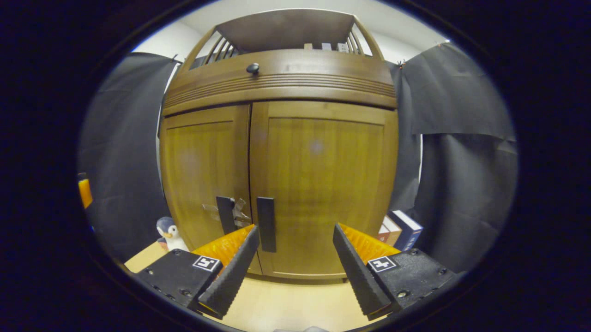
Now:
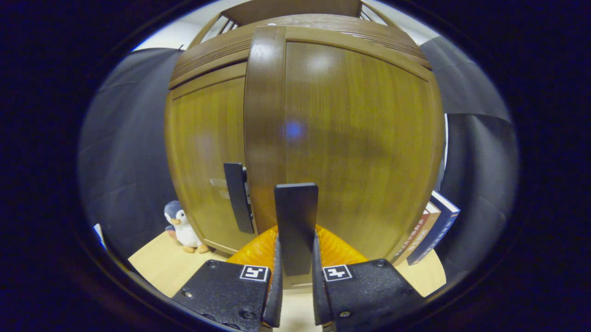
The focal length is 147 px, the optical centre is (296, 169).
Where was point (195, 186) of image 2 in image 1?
[188, 208]
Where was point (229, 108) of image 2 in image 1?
[219, 149]
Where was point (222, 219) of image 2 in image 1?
[212, 236]
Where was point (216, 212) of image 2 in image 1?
[207, 230]
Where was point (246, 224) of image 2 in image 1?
hidden
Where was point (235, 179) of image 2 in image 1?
[225, 208]
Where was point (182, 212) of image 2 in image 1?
[173, 227]
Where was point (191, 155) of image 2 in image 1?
[186, 182]
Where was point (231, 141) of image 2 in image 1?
[220, 176]
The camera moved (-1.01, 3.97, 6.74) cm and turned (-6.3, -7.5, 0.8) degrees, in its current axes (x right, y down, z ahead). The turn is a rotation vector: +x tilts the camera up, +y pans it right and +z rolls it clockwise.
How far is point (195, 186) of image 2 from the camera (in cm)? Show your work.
Same point in image 1: (188, 208)
Lens distortion: too large to triangulate
Estimated depth ~ 27.1 cm
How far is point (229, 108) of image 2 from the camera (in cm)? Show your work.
Same point in image 1: (219, 149)
Lens distortion: too large to triangulate
Estimated depth ~ 20.2 cm
